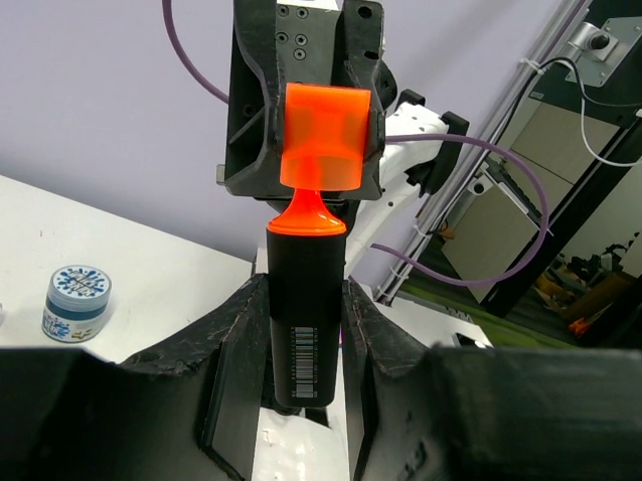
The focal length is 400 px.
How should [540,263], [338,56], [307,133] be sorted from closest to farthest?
[307,133] < [338,56] < [540,263]

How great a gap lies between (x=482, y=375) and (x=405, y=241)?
0.81 metres

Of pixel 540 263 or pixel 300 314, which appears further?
pixel 540 263

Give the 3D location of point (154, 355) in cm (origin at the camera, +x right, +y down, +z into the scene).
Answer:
(-3.3, 2.3, 7.7)

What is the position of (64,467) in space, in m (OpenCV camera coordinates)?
(-0.021, 0.019, 0.033)

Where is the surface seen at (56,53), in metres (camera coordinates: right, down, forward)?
(-0.427, -0.302, 0.634)

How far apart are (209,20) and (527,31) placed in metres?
0.52

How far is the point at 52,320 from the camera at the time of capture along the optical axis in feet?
1.47

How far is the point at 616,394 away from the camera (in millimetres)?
32

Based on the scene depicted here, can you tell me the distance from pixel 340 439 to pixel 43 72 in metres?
0.73

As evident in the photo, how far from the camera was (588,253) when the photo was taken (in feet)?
12.92

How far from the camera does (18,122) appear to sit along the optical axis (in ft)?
2.21

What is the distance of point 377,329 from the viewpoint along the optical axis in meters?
0.10

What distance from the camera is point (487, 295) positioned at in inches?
126.56

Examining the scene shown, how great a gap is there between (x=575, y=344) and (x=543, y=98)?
11.108ft

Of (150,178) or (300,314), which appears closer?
(300,314)

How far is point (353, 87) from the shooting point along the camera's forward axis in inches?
6.35

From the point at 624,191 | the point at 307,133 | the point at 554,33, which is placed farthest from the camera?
the point at 624,191

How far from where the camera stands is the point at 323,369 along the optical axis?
0.15m

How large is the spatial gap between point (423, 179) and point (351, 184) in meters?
0.42

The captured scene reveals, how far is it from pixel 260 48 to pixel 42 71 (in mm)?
669

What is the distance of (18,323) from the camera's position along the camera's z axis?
1.499ft

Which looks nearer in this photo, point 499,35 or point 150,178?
point 499,35
